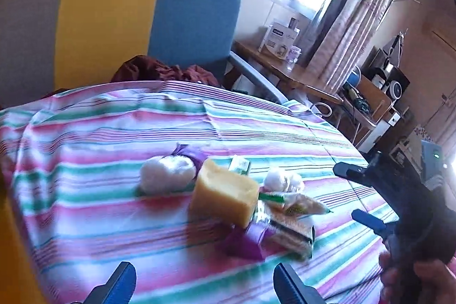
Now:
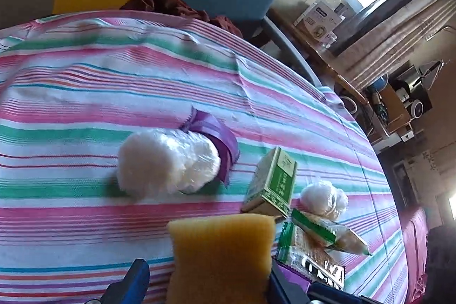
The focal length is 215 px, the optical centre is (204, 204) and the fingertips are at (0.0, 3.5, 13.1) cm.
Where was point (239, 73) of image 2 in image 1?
[207, 113]
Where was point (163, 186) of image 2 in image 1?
[167, 188]
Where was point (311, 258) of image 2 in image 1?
[274, 218]
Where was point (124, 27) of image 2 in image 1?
[125, 98]
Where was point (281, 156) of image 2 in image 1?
[238, 160]
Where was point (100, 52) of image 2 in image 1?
[113, 118]
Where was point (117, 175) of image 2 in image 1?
[140, 184]
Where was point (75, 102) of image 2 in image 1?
[107, 151]
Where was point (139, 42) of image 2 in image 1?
[136, 108]
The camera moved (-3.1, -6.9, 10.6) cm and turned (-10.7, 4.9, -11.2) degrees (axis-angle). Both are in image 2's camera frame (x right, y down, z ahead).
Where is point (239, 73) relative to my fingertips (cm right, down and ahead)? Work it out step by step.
Same point in image 1: (207, 113)
Lens distortion: too large to triangulate
Depth ≈ 25.3 cm
Right of the camera ≈ 4.8 cm
Down from the camera ≈ -18.0 cm
From the fingertips = (right, down, depth) - fingertips = (4.8, -18.0, 25.3) - (0.0, 3.5, 13.1) = (4.8, -21.5, 12.2) cm
If I closed now, would that point be between the fingertips? no
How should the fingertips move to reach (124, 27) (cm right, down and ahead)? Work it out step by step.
Same point in image 1: (125, 98)
Lens distortion: too large to triangulate
Depth ≈ 17.2 cm
Right of the camera ≈ -9.1 cm
Down from the camera ≈ -20.4 cm
From the fingertips = (right, down, depth) - fingertips = (-9.1, -20.4, 17.2) - (0.0, 3.5, 13.1) = (-9.1, -23.9, 4.1) cm
If I closed now, would that point be between the fingertips? no
